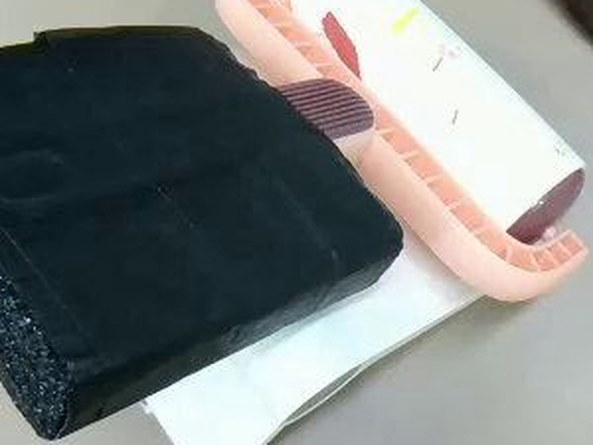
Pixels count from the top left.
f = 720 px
What's the distance to the black foam handle at 135,210 from the camera position? A rough figure will do.

Approx. 0.12 meters

What's the distance to pixel 204,76 from the camera position? A rough figure will do.

Approx. 0.15 meters

What's the distance to pixel 501,173 from the camera position? A rough figure will do.

Approx. 0.18 meters

What's the distance to pixel 540,428 from the camera position? A rough figure will do.

Approx. 0.22 meters

What's the distance to pixel 495,58 from the camera position? A rough figure will do.

Approx. 0.25 meters

